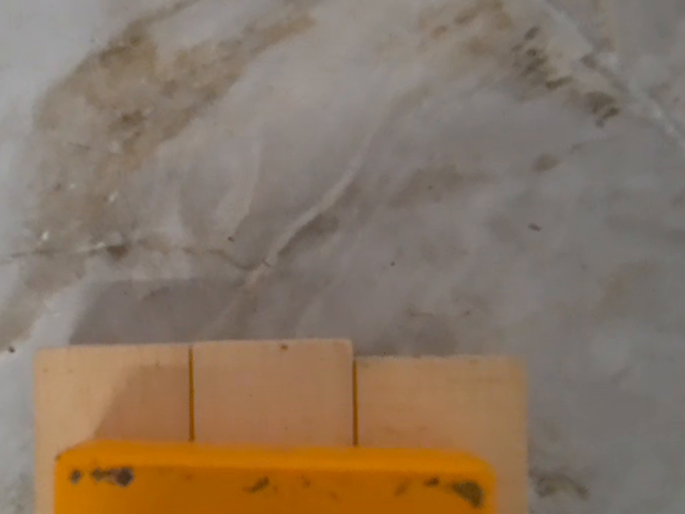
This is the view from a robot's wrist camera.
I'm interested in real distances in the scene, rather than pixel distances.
- Say how far the point at <316, 26> is from the point at <215, 41>.
- 17 mm
- Say how far the point at <19, 89> is from the point at <662, 509>.
A) 179 mm
B) 127 mm
- B
- Say how far the point at <617, 340> is from the point at <250, 144>.
A) 114 mm
B) 68 mm
C) 189 mm
D) 315 mm
- B
- What's the depth of the point at <19, 89> in this frame?
A) 118 mm
B) 224 mm
- A
